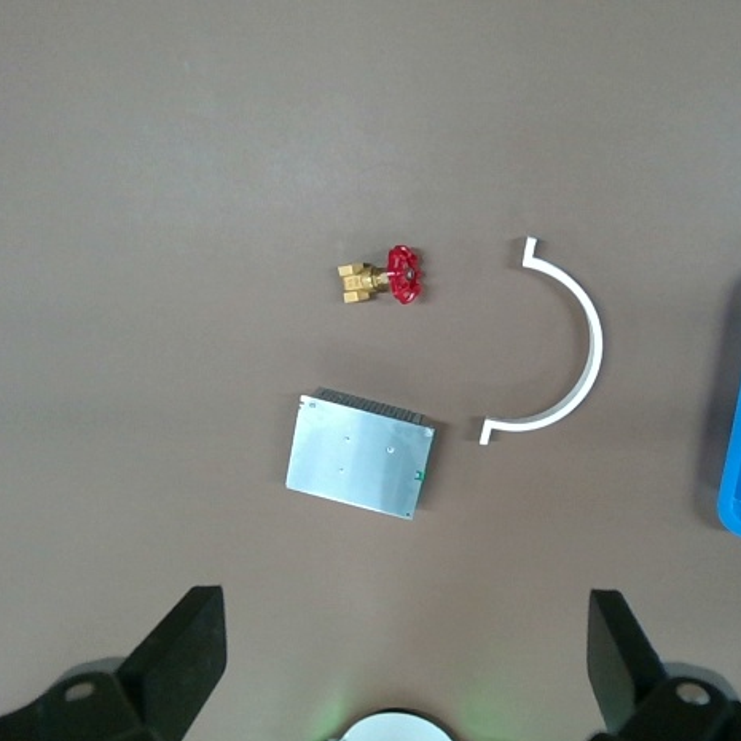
The white curved bracket at [526, 423], left or right of the fingertips, and how much in centimetres? -> right by 8.7 centimeters
Sideways distance, fingertips to the perforated metal box at [360, 450] in centimetres? -> left by 7.1 centimeters
What distance along the pointing axis separates the jaws from the perforated metal box at [360, 450] in centimetres? -> 42.4 centimeters
How deep is the white curved bracket at [526, 423] relative to the fingertips, in the gripper's pointing direction in centimetres? -> 42.3 centimeters
